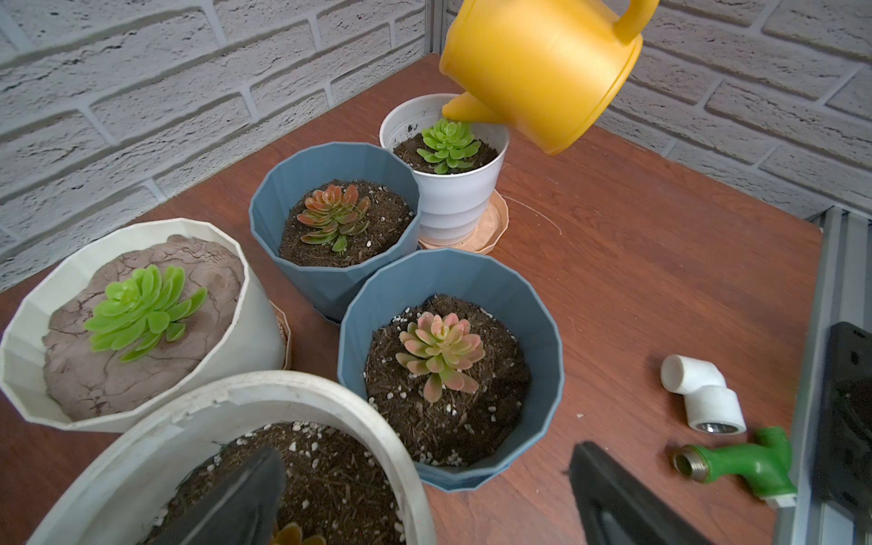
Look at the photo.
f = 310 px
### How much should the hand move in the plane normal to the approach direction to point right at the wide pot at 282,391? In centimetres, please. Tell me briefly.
It's 7.5 cm left and 3.0 cm down.

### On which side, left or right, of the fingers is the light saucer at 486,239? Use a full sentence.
Aligning the TCP with the light saucer at 486,239 requires a shift to the right.

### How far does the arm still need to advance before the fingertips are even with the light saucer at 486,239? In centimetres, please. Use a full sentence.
Along the gripper's pointing direction, the light saucer at 486,239 lies ahead of the fingertips by 30.2 cm.

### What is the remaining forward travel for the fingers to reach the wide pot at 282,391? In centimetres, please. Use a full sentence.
The wide pot at 282,391 lies ahead of the gripper tips, along the gripper axis, by 5.4 cm.

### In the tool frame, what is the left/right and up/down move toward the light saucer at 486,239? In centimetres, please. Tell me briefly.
Move 7.2 cm right and 4.1 cm down.

